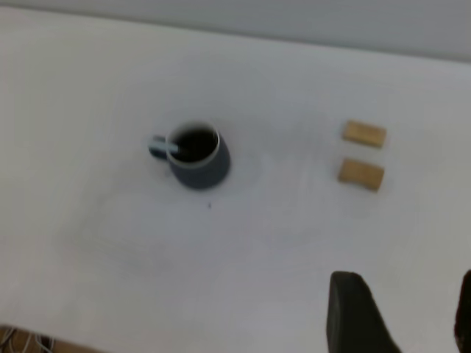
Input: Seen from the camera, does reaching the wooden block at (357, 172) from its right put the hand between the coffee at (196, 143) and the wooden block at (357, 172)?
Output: no
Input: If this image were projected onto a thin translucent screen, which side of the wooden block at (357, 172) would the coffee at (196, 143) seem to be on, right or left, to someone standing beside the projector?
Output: left
